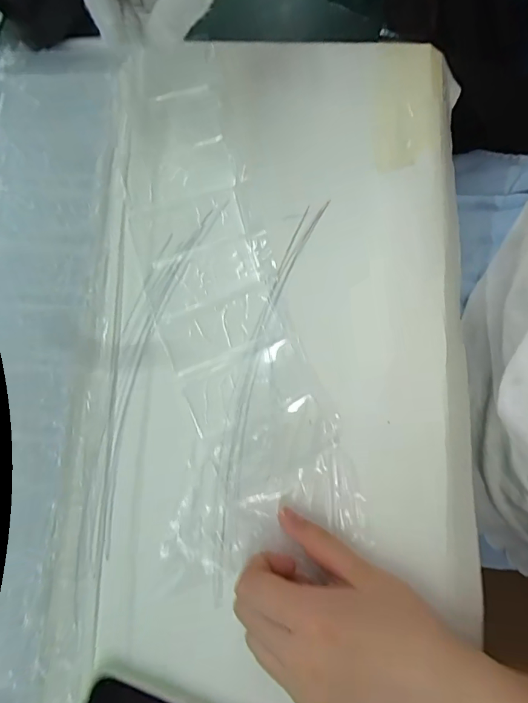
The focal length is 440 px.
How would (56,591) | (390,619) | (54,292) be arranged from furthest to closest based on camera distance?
1. (54,292)
2. (56,591)
3. (390,619)

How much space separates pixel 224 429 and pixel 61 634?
0.15m

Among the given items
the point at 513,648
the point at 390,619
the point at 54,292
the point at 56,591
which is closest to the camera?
the point at 390,619

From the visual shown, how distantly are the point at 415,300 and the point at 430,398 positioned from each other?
0.07 metres

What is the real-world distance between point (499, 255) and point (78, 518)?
1.161 ft

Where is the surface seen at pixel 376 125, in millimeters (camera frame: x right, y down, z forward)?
(83, -168, 326)

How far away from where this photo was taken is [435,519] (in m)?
0.28

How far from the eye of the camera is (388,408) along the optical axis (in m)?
0.29

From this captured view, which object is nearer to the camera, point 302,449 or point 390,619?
point 390,619

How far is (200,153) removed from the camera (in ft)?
1.08

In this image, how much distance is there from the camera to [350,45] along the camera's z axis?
1.096 ft

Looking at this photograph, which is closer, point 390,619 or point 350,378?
point 390,619

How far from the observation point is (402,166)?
31.5cm

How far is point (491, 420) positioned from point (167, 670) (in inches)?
10.82

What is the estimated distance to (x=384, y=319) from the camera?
31.0cm

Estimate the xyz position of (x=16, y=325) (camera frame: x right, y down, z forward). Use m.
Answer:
(-0.167, -0.018, 0.297)

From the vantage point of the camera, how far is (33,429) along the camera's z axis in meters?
0.28

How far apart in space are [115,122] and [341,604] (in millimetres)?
342

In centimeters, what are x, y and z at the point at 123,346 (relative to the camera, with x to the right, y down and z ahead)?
(-9.8, -0.3, 30.7)

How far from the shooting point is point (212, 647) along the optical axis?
26.3cm

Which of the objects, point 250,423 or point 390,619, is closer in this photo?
point 390,619

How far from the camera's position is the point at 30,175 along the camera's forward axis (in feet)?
1.02

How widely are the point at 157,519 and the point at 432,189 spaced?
0.965 feet
